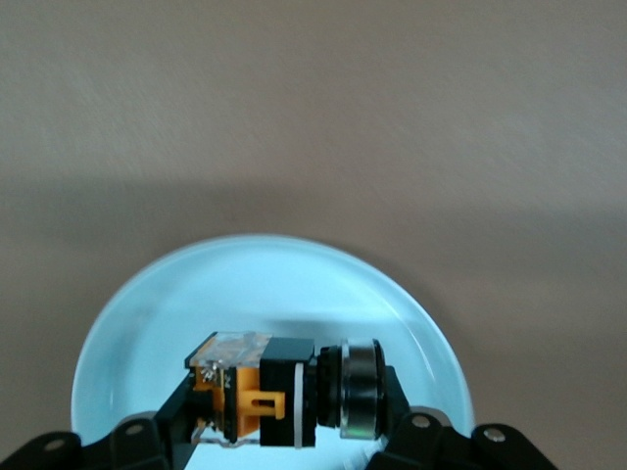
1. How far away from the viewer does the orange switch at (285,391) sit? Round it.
Looks like 12 centimetres.
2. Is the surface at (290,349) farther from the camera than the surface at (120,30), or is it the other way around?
The surface at (120,30), I'd say.
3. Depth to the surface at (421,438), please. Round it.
It's about 10 centimetres away.
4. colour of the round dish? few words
Light blue
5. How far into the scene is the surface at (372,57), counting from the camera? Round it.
Maybe 17 centimetres.
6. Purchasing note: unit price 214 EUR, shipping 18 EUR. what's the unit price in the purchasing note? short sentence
The unit price is 214 EUR.
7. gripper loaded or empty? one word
Loaded
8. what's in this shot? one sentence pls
A black two-fingered gripper holds a panel-type switch with a metallic ring, black body and orange and clear plastic parts, over a round light-blue dish on a brownish-grey surface.
